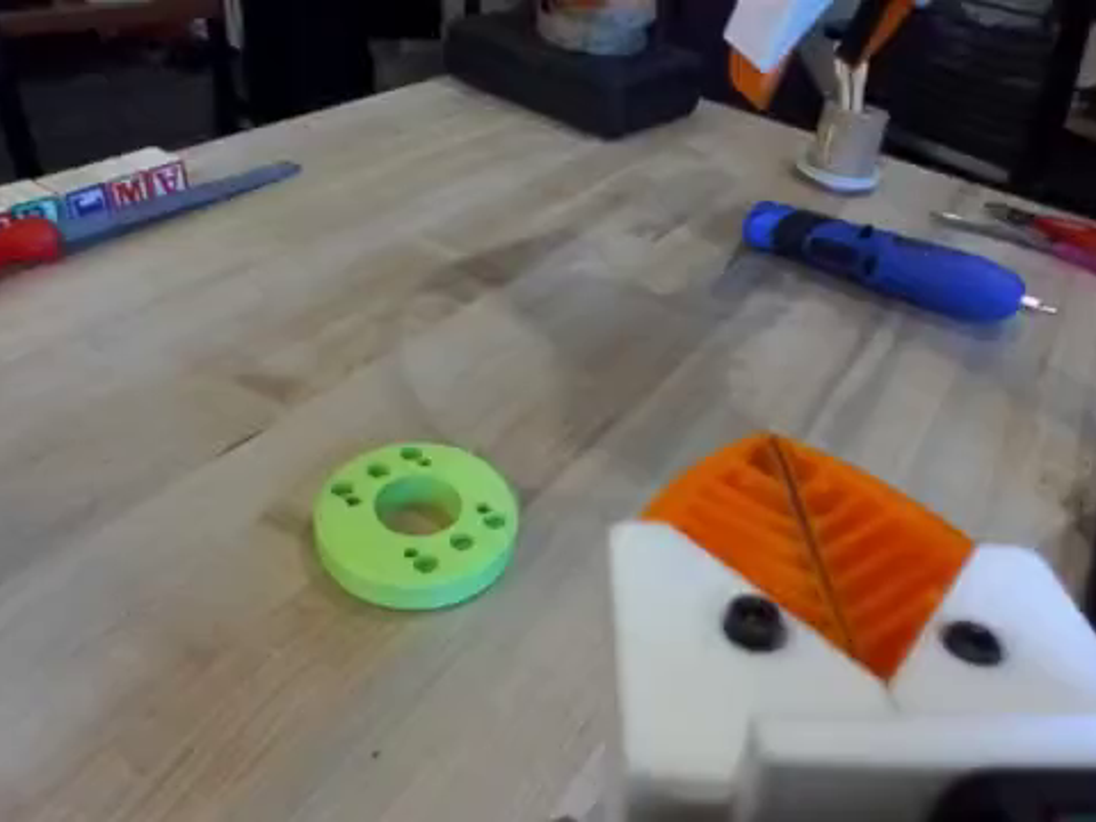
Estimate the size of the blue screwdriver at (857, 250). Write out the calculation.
Actual span ≈ 23.9 cm
Edges: (749, 214), (1042, 312)
Apparent span = sqrt((1042 - 749)^2 + (312 - 214)^2) = 309 px
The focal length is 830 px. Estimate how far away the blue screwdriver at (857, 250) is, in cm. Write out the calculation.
Distance from the camera = focal length * actual span / apparent span = 830 * 23.9 / 309 = 64.2 cm
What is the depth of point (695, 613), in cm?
11.3
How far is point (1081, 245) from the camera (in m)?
0.733
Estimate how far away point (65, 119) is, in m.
2.609
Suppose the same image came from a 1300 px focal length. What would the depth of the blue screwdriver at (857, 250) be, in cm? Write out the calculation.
Distance from the camera = focal length * actual span / apparent span = 1300 * 23.9 / 309 = 100.6 cm
